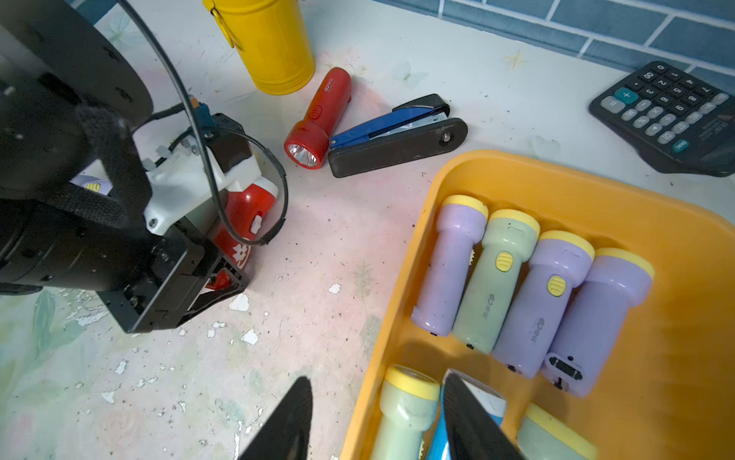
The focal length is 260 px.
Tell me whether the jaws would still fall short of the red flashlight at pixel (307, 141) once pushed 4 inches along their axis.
yes

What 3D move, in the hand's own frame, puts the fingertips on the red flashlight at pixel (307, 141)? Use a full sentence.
The hand-frame displacement from the fingertips to the red flashlight at pixel (307, 141) is 0.072 meters to the left, 0.050 meters up and 0.237 meters forward.

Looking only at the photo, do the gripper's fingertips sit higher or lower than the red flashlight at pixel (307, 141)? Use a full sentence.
In the photo, the gripper's fingertips appear lower than the red flashlight at pixel (307, 141).

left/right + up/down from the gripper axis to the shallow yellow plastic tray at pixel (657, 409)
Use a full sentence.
Aligning the claw with the shallow yellow plastic tray at pixel (657, 409) in the tool frame takes 0.241 meters to the right and 0.130 meters down.

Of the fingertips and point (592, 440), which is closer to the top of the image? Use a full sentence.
The fingertips are closer to the top edge than point (592, 440).

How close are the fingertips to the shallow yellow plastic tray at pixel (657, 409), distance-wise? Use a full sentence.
Right now, the shallow yellow plastic tray at pixel (657, 409) is 0.284 meters from the gripper tips.

